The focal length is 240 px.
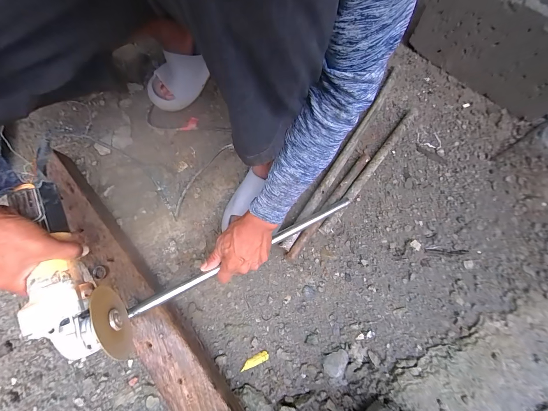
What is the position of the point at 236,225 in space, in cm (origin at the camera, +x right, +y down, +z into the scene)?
(-6.5, 3.4, 41.8)

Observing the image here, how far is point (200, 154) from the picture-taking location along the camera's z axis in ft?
1.870

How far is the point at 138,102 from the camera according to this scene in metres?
0.612

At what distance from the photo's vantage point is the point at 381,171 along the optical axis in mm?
570

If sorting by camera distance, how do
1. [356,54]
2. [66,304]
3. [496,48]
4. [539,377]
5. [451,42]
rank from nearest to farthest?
[356,54] → [66,304] → [539,377] → [496,48] → [451,42]

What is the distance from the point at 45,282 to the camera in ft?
1.038

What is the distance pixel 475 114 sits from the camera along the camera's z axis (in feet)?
1.931

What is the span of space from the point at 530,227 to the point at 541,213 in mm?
40

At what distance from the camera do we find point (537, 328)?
45.3 cm

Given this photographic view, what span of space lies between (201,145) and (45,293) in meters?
0.387

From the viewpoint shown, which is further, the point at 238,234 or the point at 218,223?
the point at 218,223

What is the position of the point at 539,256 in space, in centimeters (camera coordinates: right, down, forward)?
(55.1, 10.5, 50.1)

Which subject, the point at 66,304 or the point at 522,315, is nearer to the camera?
the point at 66,304

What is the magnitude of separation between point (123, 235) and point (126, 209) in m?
0.055

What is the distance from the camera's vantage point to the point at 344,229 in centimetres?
53.3

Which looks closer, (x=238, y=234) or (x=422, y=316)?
(x=238, y=234)

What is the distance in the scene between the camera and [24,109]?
393mm

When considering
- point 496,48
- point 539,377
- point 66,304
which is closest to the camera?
point 66,304

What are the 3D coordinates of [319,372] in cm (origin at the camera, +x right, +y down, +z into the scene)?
(8.5, 30.9, 44.8)

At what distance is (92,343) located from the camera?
314mm

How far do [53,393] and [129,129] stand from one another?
54.1 centimetres

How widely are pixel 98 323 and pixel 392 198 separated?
57.4 cm

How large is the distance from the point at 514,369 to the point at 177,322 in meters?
0.602
